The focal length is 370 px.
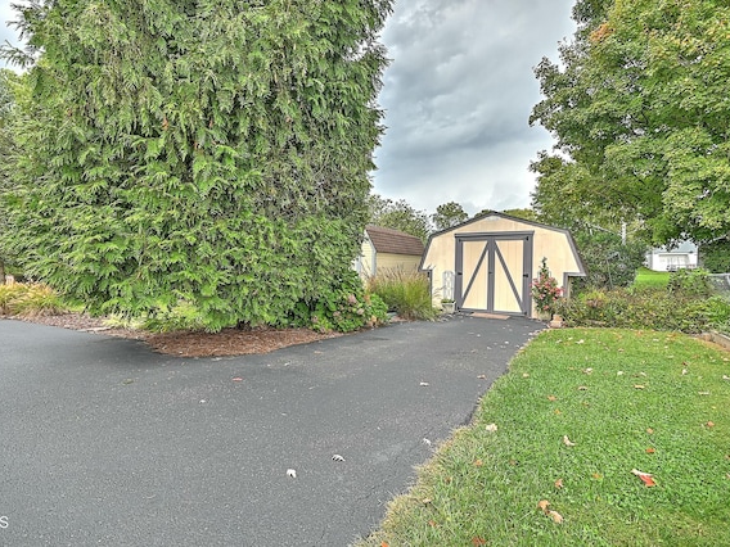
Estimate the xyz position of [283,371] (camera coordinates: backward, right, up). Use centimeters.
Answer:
(-433, -98, -117)

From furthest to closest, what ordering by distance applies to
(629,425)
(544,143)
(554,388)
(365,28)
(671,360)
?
(544,143), (365,28), (671,360), (554,388), (629,425)

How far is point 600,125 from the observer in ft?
37.5

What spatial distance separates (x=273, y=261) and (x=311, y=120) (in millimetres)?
2290

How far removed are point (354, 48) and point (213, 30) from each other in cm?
238

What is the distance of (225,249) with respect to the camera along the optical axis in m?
4.68

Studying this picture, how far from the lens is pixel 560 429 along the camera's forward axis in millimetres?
2811

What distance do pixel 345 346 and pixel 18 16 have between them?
20.1 feet

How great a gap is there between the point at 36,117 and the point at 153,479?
522 centimetres

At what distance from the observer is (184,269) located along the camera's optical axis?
14.7 feet

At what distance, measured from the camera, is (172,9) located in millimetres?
4475

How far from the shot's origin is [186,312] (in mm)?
6158

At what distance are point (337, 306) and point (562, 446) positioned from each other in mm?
4974

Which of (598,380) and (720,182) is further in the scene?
(720,182)

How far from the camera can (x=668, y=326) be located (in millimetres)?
7197

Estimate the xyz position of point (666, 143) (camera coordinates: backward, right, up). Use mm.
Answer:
(-9593, 7677, 3335)

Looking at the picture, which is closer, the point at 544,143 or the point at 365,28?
the point at 365,28

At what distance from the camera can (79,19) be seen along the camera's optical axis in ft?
13.9

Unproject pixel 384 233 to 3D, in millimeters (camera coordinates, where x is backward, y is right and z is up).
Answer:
(-17243, 901, 1911)

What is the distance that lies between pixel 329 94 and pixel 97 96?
10.1 ft

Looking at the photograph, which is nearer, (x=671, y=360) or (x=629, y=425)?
(x=629, y=425)

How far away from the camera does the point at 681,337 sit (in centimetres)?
638

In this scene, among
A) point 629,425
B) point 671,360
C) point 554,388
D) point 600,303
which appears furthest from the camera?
point 600,303
